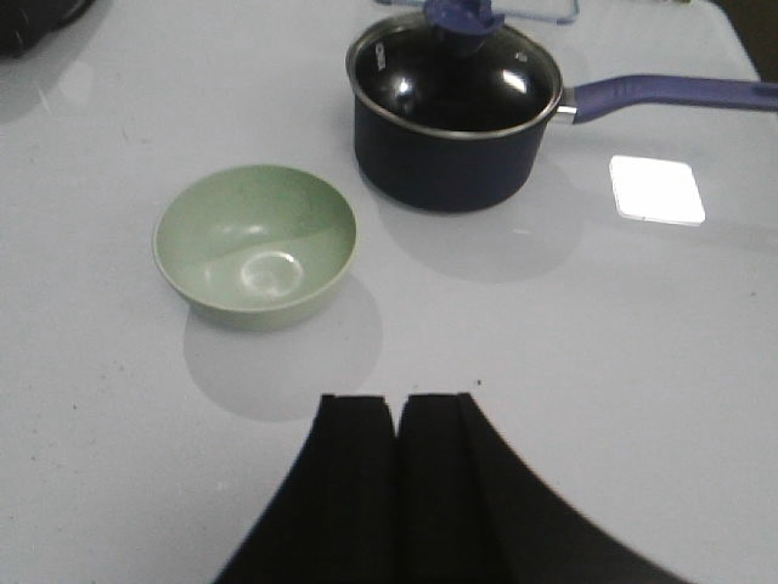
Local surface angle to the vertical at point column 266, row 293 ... 88°
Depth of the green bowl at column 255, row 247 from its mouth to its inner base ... 53 millimetres
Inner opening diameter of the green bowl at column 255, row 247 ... 132 millimetres
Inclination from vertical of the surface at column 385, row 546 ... 46°
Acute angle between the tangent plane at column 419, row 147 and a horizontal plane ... 84°
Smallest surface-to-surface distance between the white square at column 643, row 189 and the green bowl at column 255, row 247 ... 243 millimetres
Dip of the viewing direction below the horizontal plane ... 53°
